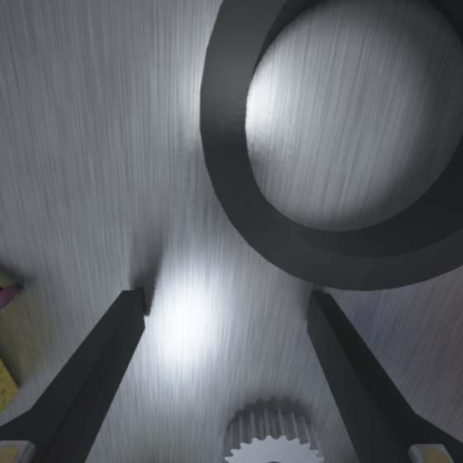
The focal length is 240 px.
Determine how far the end effector tips are from the roll of tape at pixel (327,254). Answer in centimetres. I'd put it at 5.3 centimetres.
How far is the gear from me, looking through this camera? Answer in centimetres. Roughly 11.9 centimetres.
How far does the hand have to reach forward to get level with the spot at pixel (174,134)? Answer in centimetres. About 0.6 centimetres, forward only.
In the tool frame, what's the up/down move from the current aim to the gear? Answer in centimetres. A correction of 6.9 centimetres down.
How far must the jaws travel forward to reach the level of the spot at pixel (66,288)? Answer in centimetres. 0.5 centimetres.
quick check: the gear left or right of the tool tip Right, as far as I can tell.
